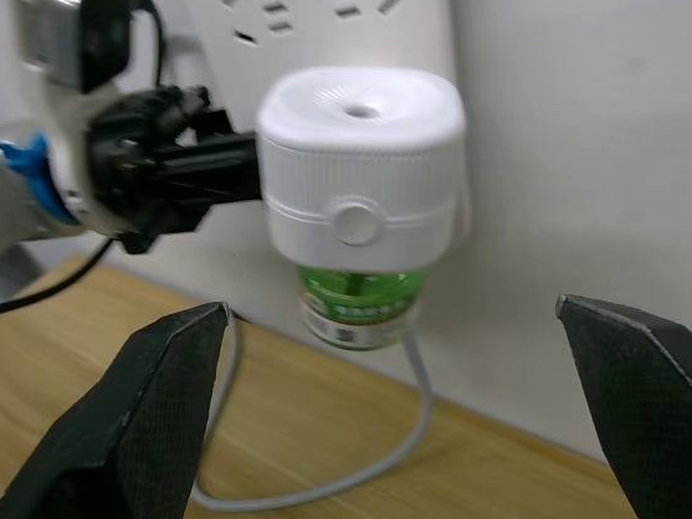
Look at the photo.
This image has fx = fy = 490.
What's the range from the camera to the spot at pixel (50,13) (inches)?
about 6.2 inches
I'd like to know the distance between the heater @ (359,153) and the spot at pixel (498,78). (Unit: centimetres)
about 11.1 centimetres
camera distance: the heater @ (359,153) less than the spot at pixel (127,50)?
yes
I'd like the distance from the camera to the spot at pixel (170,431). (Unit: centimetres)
about 7.2 centimetres
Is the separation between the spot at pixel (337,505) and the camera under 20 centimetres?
no
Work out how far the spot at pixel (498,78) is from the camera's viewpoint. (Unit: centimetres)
about 19.5 centimetres
